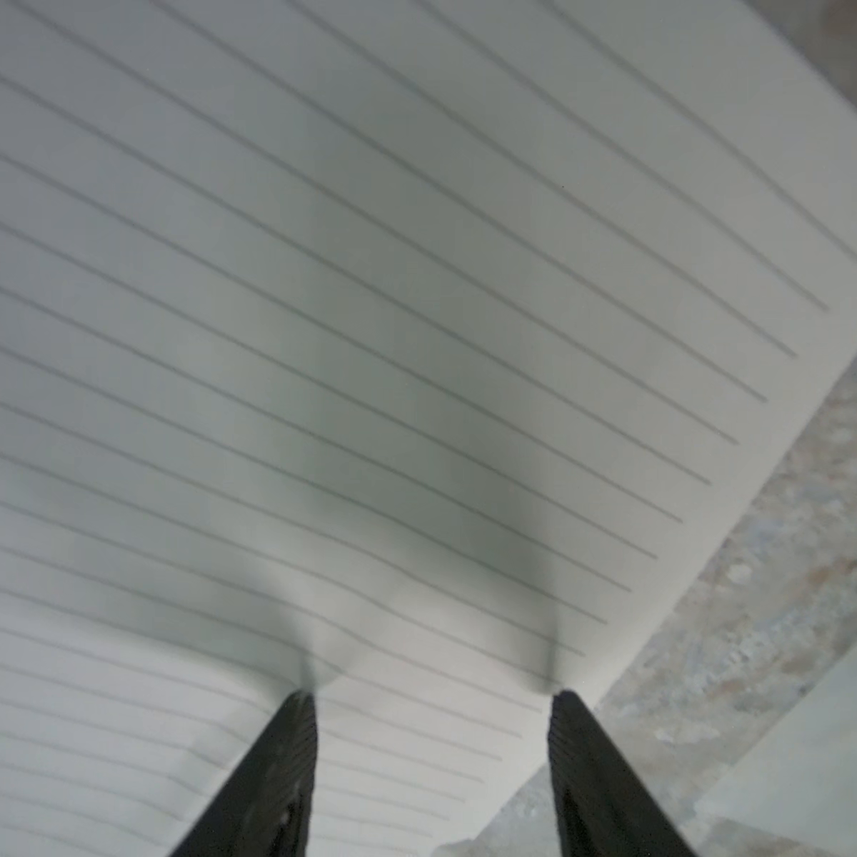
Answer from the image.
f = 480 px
Query: Gripper-to-loose white lined page near [347, 334] alignment offset, please.
Result: 0.014 metres to the left and 0.067 metres up.
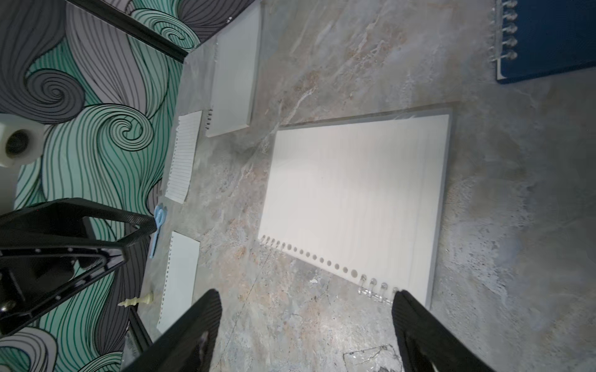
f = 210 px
Query: Gripper-to-dark blue notebook near [548, 39] alignment offset, please.
Result: 0.171 metres to the right and 0.107 metres up.
